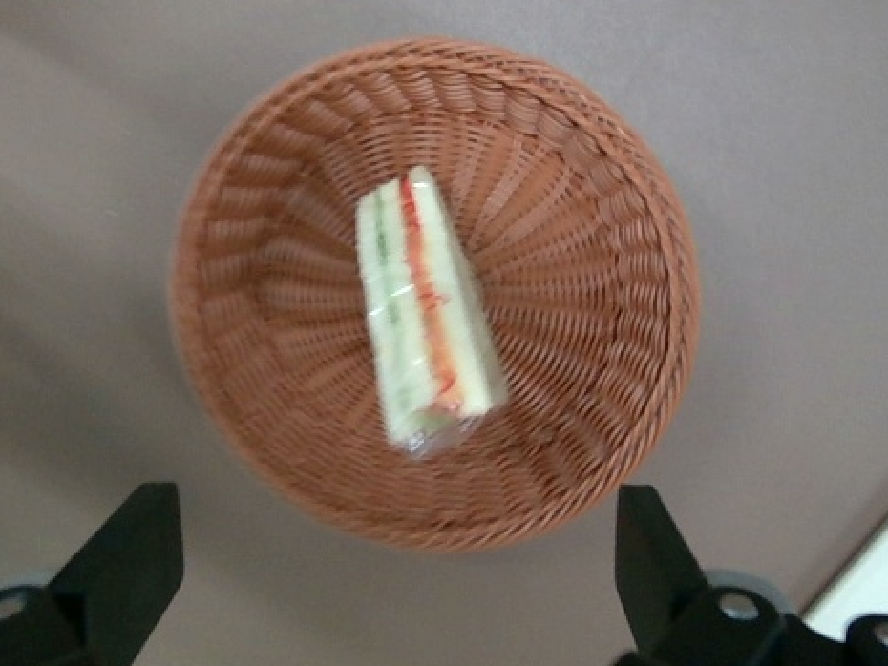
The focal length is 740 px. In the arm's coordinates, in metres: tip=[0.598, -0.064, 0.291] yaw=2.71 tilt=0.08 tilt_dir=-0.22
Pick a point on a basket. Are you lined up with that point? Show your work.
Basket: at (608, 172)
Where the gripper would land: (474, 261)
Offset right in the image ≈ 0.073 m
Offset up in the image ≈ 0.052 m
Image right, in the arm's axes = (cos(yaw), sin(yaw)) = (cos(2.71), sin(2.71)) = (-0.908, 0.418)
Image up, in the arm's axes = (-sin(yaw), cos(yaw)) = (-0.418, -0.908)
Move = offset right × image right + offset up × image up = 0.073 × (-0.908, 0.418) + 0.052 × (-0.418, -0.908) = (-0.088, -0.017) m
Target = tip + move = (0.598, -0.064) + (-0.088, -0.017) = (0.510, -0.081) m
Distance to move = √((-0.088)² + (-0.017)²) = 0.090 m
Lined up (within 0.02 m)? 0.090 ≥ 0.02, so no
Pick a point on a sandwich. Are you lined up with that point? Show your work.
Sandwich: at (421, 312)
Where the gripper would land: (474, 261)
Offset right in the image ≈ -0.023 m
Offset up in the image ≈ -0.013 m
Image right, in the arm's axes = (cos(yaw), sin(yaw)) = (cos(2.71), sin(2.71)) = (-0.908, 0.418)
Image up, in the arm's axes = (-sin(yaw), cos(yaw)) = (-0.418, -0.908)
Move = offset right × image right + offset up × image up = -0.023 × (-0.908, 0.418) + (-0.013) × (-0.418, -0.908) = (0.026, 0.002) m
Target = tip + move = (0.598, -0.064) + (0.026, 0.002) = (0.624, -0.062) m
Distance to move = √(0.026² + 0.002²) = 0.026 m
Lined up (within 0.02 m)? 0.026 ≥ 0.02, so no
